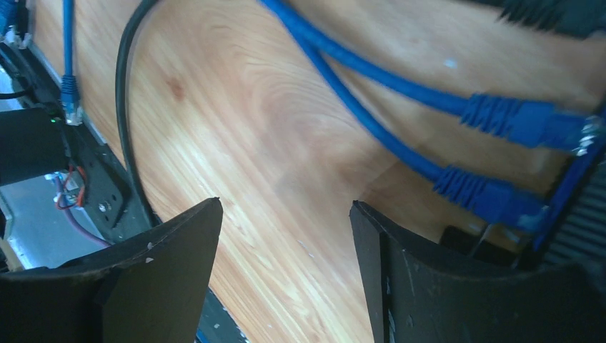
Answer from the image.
From the look of it, pixel (x=125, y=50) is 8 inches from the camera.
Pixel (x=313, y=61) sits 5 inches from the camera.
Between pixel (x=171, y=132) and pixel (x=419, y=329), the object deeper in the scene is pixel (x=171, y=132).
From the look of it, pixel (x=327, y=131) is 6 inches from the camera.
Going straight from pixel (x=484, y=132) to pixel (x=238, y=320) covers 9 inches.
From the lens, pixel (x=484, y=132) is about 4 inches away.
The distance from the camera to pixel (x=238, y=320) is 10 inches.
